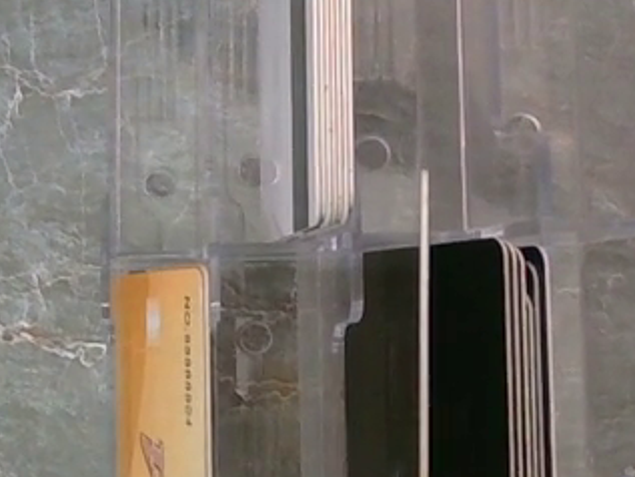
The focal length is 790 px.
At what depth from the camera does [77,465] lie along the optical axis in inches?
7.75

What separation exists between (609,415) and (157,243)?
4.89 inches

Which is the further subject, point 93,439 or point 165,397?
point 93,439

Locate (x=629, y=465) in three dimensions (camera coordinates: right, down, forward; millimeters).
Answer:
(83, 60, 198)

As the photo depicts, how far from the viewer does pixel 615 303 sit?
200mm

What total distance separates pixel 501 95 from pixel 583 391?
81 millimetres

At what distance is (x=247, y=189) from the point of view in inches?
7.81

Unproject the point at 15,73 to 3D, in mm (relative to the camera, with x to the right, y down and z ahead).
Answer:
(-73, -40, 203)

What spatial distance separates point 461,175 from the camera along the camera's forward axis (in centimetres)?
20.2

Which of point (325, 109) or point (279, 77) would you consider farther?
point (279, 77)

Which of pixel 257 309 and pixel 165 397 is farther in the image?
pixel 257 309

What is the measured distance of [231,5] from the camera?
202 millimetres

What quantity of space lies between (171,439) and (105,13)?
0.354ft

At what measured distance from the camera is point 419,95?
20.3cm

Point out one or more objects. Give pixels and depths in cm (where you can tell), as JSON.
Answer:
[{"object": "clear plastic case", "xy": [625, 127]}, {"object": "gold card", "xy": [161, 429], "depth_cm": 16.4}, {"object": "thin card", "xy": [425, 347]}]

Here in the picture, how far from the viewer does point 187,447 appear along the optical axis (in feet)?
0.507

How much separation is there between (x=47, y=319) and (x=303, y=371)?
0.205 feet

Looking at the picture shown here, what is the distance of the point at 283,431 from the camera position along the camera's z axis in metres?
0.195
